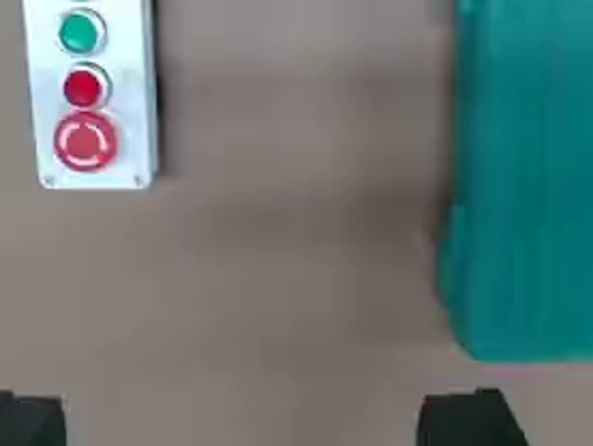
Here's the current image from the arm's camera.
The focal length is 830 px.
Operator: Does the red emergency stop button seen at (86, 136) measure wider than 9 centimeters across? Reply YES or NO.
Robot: NO
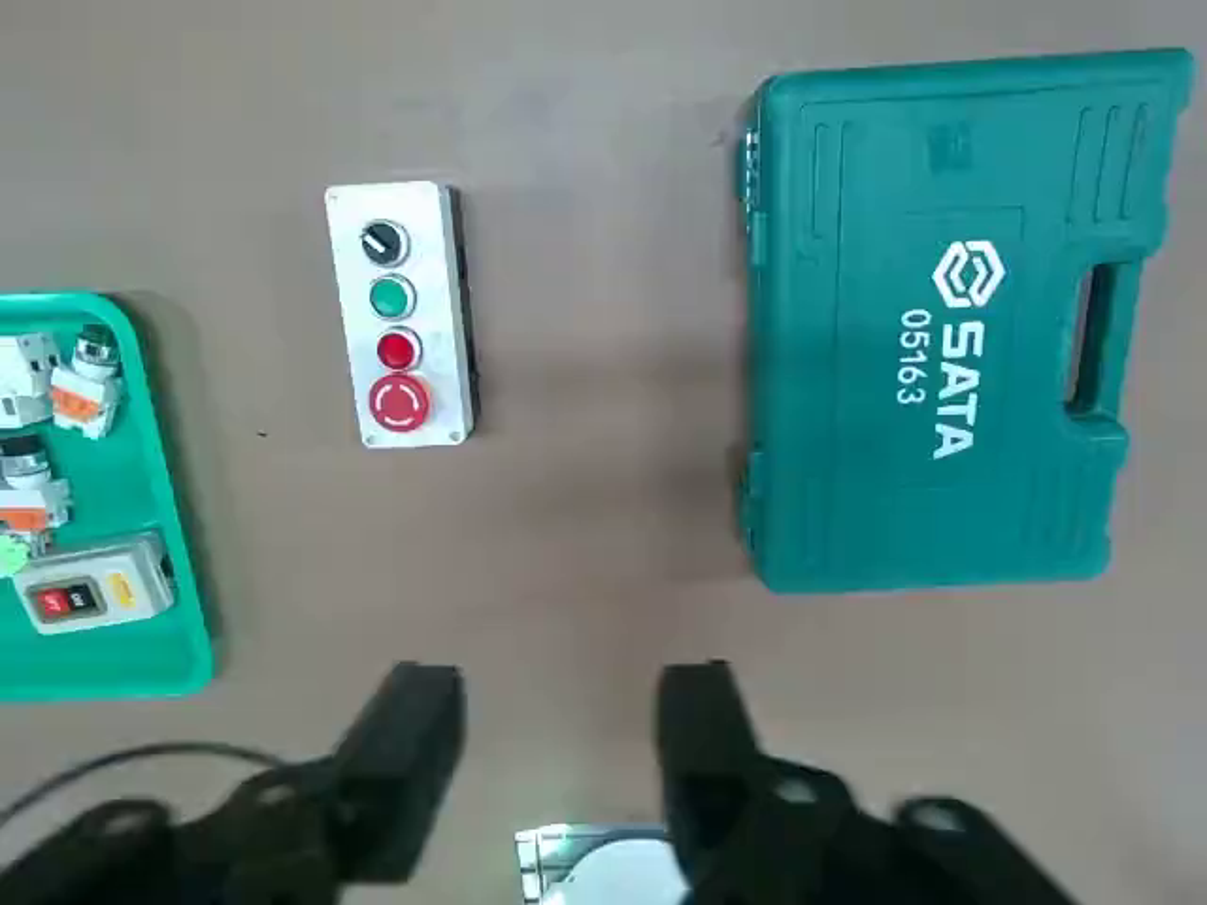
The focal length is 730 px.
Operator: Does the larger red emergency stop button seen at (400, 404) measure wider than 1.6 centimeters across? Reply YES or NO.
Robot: YES
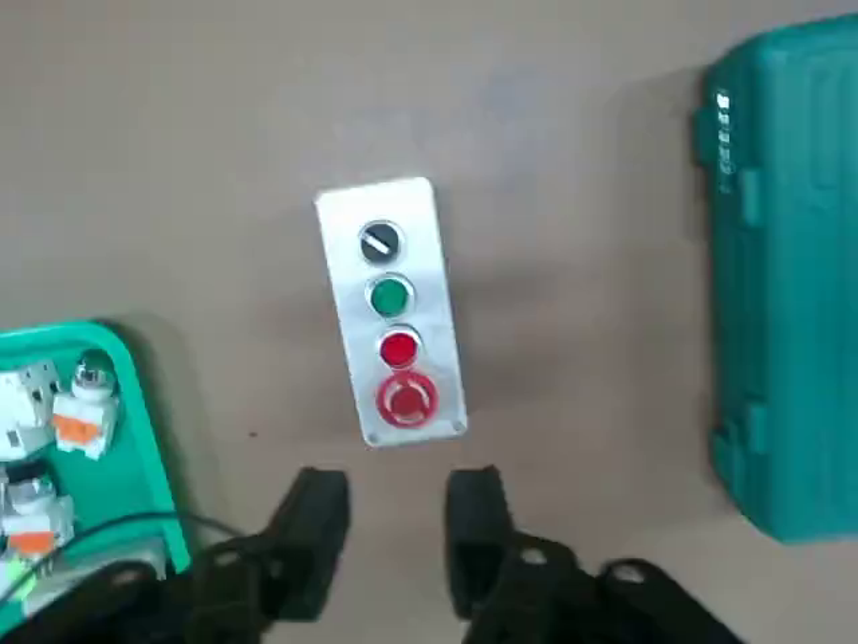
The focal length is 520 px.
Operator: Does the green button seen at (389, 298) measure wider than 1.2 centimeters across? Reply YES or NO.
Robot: YES
